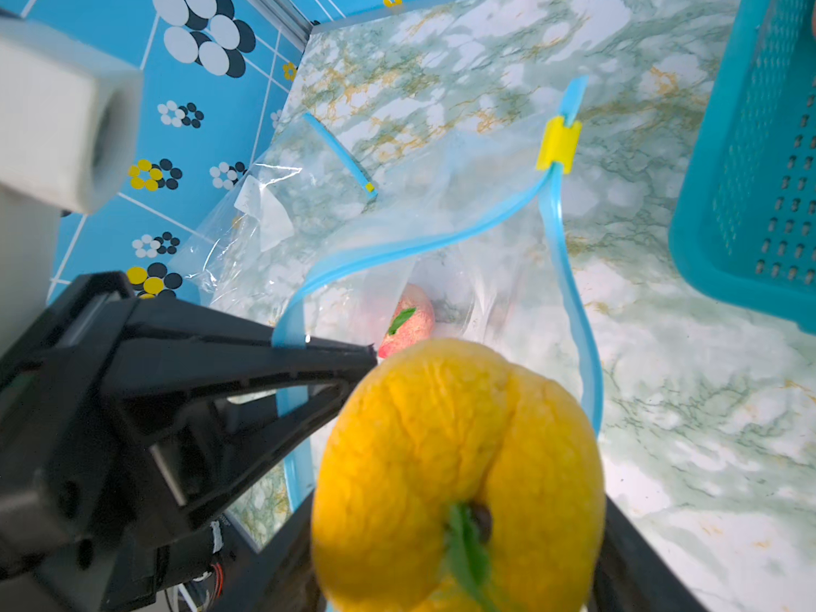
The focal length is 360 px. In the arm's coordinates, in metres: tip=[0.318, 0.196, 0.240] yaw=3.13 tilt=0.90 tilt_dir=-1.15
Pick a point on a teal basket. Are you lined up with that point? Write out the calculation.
Teal basket: pixel (806, 228)
Going straight down, the gripper lands at: (446, 501)
Gap right in the picture ≈ 0.163 m
Gap up in the picture ≈ 0.141 m
Picture right, in the arm's axes = (cos(yaw), sin(yaw)) = (cos(3.13), sin(3.13)) = (-1.000, 0.012)
Picture up, in the arm's axes = (-sin(yaw), cos(yaw)) = (-0.012, -1.000)
Move = gap right · picture right + gap up · picture up = 0.163 · (-1.000, 0.012) + 0.141 · (-0.012, -1.000) = (-0.165, -0.139) m
Goal = tip + move = (0.318, 0.196) + (-0.165, -0.139) = (0.153, 0.057) m
Length of the move = √((-0.165)² + (-0.139)²) = 0.216 m
Lined up (within 0.02 m)? 0.216 ≥ 0.02, so no
